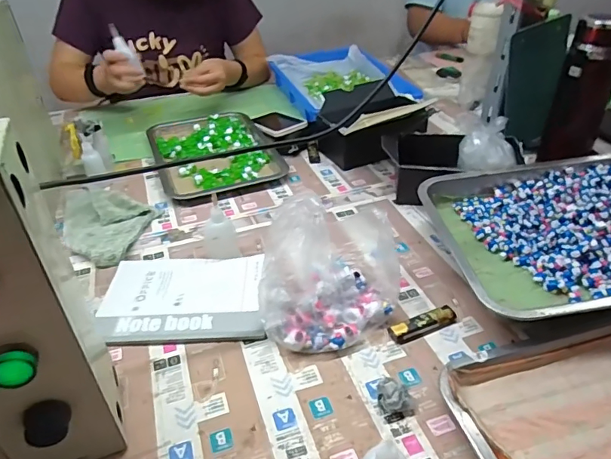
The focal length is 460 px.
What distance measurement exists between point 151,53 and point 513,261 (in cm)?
88.3

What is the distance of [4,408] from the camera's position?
331 mm

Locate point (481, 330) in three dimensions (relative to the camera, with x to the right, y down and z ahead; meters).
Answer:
(0.194, 0.111, 0.506)

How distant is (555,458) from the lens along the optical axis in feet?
1.268

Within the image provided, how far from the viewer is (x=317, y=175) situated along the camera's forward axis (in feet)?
2.588

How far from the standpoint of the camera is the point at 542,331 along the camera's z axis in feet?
1.611

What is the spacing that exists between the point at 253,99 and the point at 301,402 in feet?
2.570

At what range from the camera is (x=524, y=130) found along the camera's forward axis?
732 mm

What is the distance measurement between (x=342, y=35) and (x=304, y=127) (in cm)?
150.9

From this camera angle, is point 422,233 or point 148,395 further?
point 422,233

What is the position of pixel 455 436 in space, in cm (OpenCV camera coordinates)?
(13.4, 18.4, 40.9)

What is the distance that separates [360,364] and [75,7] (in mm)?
1002

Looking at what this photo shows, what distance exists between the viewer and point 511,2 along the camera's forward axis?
63.0cm

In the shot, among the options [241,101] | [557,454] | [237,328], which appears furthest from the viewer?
[241,101]

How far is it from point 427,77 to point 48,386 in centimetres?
100.0

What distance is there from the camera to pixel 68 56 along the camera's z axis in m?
1.017

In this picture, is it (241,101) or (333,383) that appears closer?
(333,383)

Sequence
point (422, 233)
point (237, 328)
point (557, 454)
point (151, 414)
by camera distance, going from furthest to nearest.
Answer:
point (422, 233) → point (237, 328) → point (151, 414) → point (557, 454)

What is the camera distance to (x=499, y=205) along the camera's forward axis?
2.047ft

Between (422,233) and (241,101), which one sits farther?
(241,101)

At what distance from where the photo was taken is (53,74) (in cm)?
102.2

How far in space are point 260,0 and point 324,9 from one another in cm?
29.9

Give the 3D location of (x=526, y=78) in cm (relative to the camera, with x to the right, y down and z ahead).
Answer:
(32.7, -22.4, 68.1)
